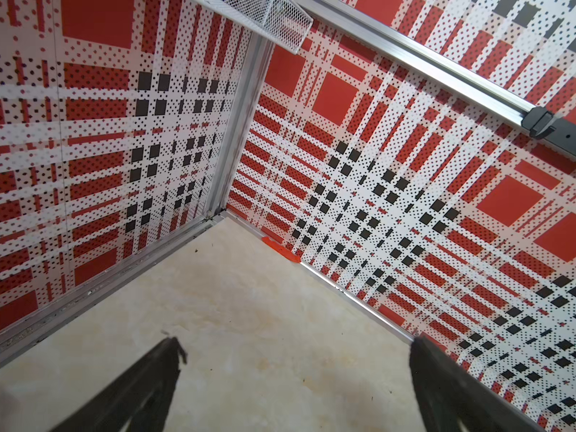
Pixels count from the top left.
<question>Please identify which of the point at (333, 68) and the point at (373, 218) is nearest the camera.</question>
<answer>the point at (333, 68)</answer>
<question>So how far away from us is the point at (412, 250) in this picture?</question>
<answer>53.7 cm</answer>
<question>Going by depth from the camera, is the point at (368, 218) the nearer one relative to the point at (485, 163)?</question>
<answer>no</answer>
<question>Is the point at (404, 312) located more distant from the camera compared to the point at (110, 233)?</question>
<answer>yes</answer>
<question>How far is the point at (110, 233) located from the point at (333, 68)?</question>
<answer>47.7 cm</answer>
